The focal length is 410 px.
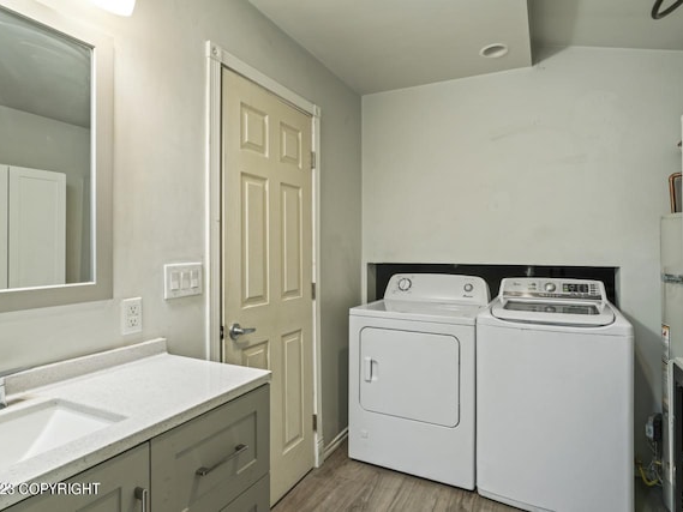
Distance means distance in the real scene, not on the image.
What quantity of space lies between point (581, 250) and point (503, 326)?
835mm

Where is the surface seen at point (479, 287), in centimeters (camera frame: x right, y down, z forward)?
(89, 20, 260)

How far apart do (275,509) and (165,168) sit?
1664 millimetres

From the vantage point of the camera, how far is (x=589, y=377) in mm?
1801

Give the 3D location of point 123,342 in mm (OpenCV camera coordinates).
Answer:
(-705, 280, 1343)

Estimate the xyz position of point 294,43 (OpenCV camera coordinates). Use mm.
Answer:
(-250, -1144, 2206)

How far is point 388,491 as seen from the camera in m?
2.15

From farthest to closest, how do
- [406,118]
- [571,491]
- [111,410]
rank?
[406,118] → [571,491] → [111,410]

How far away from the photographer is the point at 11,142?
1099 mm

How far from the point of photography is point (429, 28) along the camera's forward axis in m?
2.05

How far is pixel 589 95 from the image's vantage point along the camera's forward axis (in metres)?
2.35

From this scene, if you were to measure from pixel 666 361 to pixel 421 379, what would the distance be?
1.26 metres

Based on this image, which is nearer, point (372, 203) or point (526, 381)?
point (526, 381)

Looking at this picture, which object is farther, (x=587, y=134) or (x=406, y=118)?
(x=406, y=118)

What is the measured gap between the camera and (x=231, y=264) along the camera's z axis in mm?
1787

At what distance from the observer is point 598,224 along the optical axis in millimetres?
2338

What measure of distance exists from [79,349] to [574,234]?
2.49 meters

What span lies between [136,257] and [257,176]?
738 mm

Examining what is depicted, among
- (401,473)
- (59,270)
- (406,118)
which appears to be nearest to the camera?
(59,270)

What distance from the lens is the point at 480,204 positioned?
2633 millimetres

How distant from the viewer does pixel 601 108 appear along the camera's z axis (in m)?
2.32

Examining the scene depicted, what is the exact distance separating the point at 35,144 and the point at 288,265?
1.23 meters
